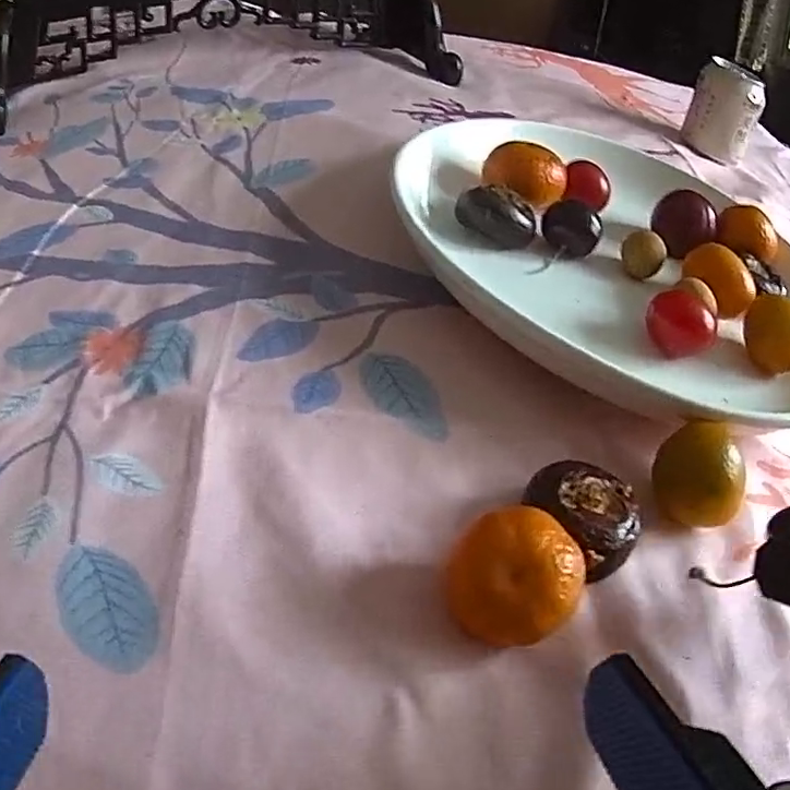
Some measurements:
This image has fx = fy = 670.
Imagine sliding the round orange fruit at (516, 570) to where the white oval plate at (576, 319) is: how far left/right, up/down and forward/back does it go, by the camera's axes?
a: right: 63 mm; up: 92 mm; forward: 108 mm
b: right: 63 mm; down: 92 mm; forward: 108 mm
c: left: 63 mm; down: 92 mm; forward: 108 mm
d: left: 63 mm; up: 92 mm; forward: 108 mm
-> a: right: 63 mm; up: 92 mm; forward: 108 mm
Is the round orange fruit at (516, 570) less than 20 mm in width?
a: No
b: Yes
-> a: No
